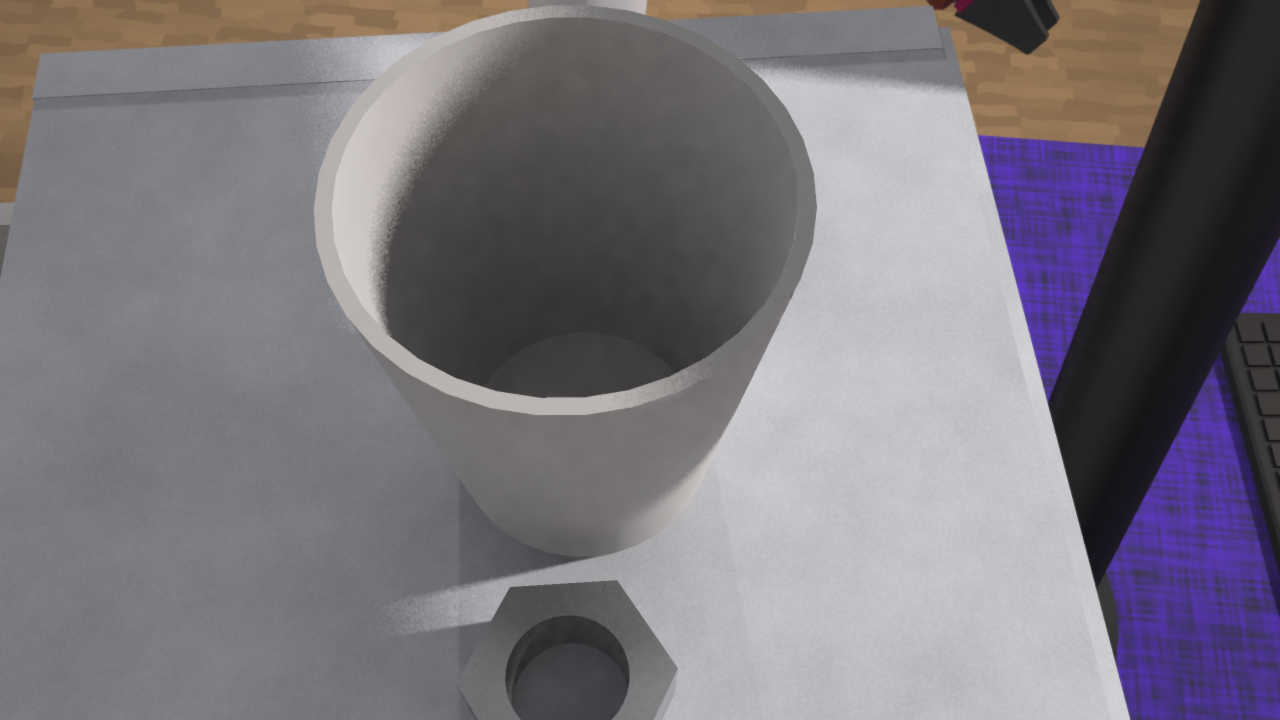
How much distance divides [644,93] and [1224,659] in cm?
69.8

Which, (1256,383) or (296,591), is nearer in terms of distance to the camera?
(296,591)

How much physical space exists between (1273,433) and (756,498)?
0.681 m

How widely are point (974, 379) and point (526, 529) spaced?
117 millimetres

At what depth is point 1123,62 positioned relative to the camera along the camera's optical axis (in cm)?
208.0

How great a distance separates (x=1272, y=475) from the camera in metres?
0.835

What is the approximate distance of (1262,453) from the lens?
0.843 metres

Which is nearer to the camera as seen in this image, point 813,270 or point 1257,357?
point 813,270

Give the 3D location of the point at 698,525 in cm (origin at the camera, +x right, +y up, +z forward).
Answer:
(1.3, -3.8, 29.0)

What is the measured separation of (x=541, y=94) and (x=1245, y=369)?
76.6cm

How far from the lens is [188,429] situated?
0.301 m

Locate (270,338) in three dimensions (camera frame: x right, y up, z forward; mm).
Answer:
(-91, 5, 313)

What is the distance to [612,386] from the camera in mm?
303

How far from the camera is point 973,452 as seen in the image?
11.79 inches

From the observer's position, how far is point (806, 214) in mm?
212

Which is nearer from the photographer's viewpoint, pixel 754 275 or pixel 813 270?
pixel 754 275

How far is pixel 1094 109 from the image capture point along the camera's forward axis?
2.032m

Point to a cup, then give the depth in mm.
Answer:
(569, 258), 287 mm
